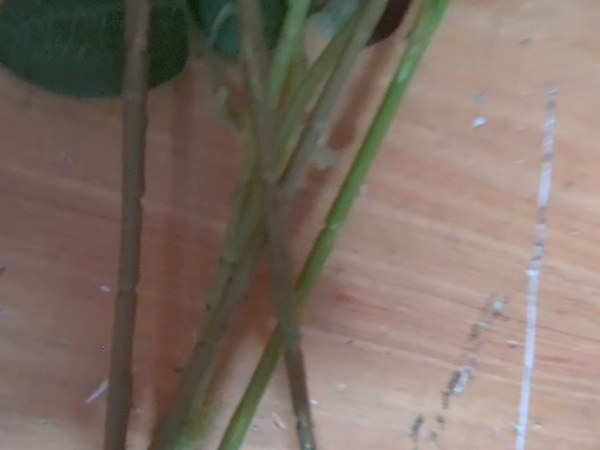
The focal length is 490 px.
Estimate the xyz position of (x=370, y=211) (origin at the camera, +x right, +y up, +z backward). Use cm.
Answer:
(2.1, 0.3, -13.9)

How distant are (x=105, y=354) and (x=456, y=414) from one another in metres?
0.10

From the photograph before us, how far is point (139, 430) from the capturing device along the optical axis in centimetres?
12.1

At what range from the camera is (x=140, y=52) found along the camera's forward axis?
11.6 cm

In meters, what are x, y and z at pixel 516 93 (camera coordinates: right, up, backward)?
(0.069, 0.038, -0.154)

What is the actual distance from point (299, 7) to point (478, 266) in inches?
3.37

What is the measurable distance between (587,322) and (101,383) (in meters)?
0.15

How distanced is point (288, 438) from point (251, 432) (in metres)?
0.01

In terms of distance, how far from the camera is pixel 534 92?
0.510ft

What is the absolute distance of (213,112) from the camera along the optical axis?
13.0 centimetres

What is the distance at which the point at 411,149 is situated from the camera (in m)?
0.14

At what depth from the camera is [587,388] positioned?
15.7 cm

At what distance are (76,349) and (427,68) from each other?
118 mm

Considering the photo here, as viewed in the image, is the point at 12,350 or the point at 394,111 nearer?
the point at 12,350

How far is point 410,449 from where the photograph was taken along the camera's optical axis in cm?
13.9

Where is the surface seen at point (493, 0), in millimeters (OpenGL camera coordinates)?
(60, 64, -153)

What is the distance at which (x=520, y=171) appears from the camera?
0.15 meters

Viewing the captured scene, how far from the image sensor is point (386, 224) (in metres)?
0.14

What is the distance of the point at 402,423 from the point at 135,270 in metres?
0.09

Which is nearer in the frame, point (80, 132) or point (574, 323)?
point (80, 132)

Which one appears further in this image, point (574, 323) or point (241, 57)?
point (574, 323)
